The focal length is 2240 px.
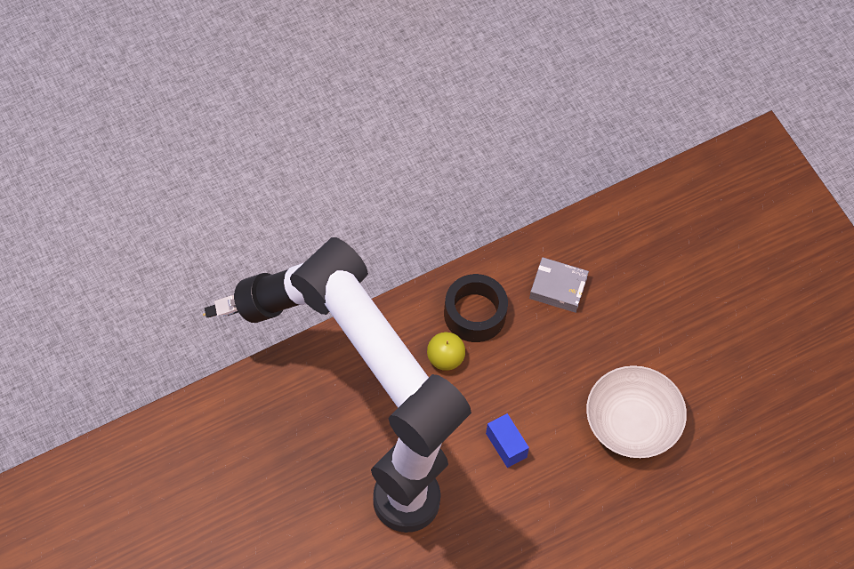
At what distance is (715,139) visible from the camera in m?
4.04

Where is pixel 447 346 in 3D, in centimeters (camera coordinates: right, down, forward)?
(3.4, 10.4, 377.0)

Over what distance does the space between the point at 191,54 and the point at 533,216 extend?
2.871 feet

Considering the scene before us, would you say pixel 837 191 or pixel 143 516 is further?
pixel 837 191

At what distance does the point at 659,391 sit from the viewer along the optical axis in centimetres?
379.2

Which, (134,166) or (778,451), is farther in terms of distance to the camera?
(134,166)

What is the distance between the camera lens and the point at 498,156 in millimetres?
5058

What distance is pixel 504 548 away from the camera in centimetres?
367.5

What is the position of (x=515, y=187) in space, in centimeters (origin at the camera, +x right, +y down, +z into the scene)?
(19.8, -21.8, 502.4)

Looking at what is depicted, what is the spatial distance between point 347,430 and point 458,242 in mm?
1261

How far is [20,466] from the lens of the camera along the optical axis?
370.4 cm

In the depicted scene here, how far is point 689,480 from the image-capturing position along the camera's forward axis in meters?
3.74

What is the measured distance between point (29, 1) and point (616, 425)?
2079 millimetres

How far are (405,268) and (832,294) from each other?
1.26 metres

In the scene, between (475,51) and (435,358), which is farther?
(475,51)

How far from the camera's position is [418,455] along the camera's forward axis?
341.2 centimetres

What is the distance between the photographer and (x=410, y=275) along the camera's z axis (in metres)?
4.91
